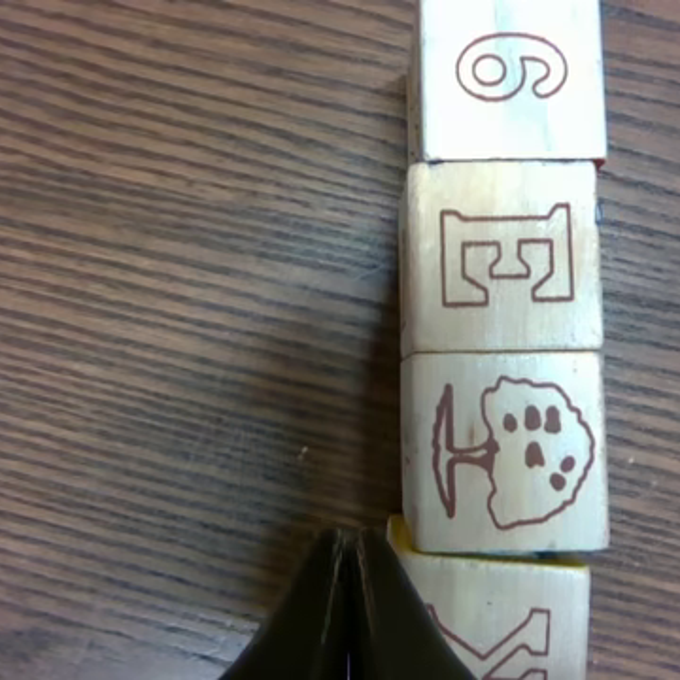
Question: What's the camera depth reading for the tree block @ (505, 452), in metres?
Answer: 0.093 m.

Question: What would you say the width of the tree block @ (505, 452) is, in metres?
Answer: 0.031 m.

